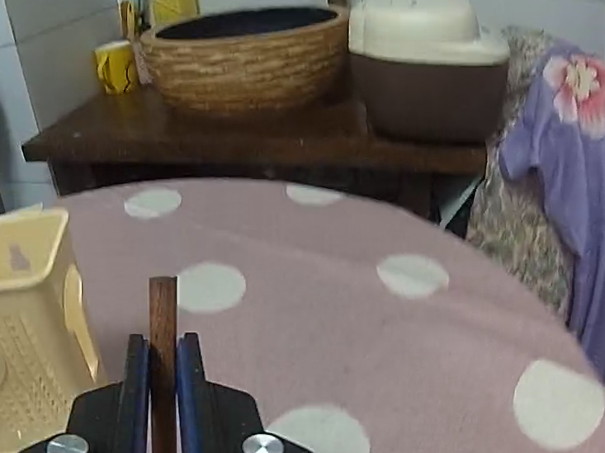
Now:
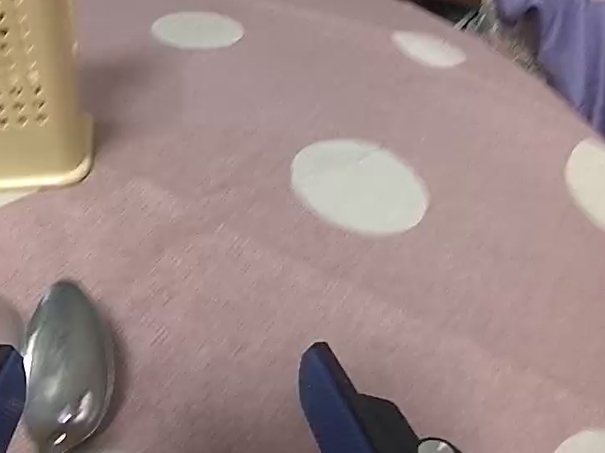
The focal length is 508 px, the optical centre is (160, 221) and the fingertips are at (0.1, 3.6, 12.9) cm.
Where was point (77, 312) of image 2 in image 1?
out of view
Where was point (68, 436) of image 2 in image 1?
out of view
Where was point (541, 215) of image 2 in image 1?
[477, 448]
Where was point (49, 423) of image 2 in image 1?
out of view
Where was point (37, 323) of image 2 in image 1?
out of view
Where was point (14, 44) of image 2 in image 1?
[48, 387]
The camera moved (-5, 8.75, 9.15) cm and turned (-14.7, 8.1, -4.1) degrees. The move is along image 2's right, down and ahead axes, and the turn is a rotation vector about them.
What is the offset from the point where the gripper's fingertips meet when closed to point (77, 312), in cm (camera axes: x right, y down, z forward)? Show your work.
Match in image 1: out of view, so can't triangulate
Depth by eye: about 15.7 cm
Right of the camera = (x - centre x) * depth / focal length = (77 - 160) * 15.7 / 508 = -2.6 cm
Down from the camera = (y - centre y) * depth / focal length = (312 - 221) * 15.7 / 508 = 2.8 cm
From the fingertips = (right, down, depth) - fingertips = (-2.6, 2.8, 15.7) - (0.1, 3.6, 12.9) = (-2.7, -0.8, 2.8) cm
Between the fingers? no
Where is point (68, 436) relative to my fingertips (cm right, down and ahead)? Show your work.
Match in image 1: out of view, so can't triangulate
Depth by eye: about 14.0 cm
Right of the camera: about -2.7 cm
Down from the camera: about 6.4 cm
From the fingertips = (right, down, depth) - fingertips = (-2.7, 6.4, 14.0) - (0.1, 3.6, 12.9) = (-2.8, 2.8, 1.1) cm
Between the fingers? no
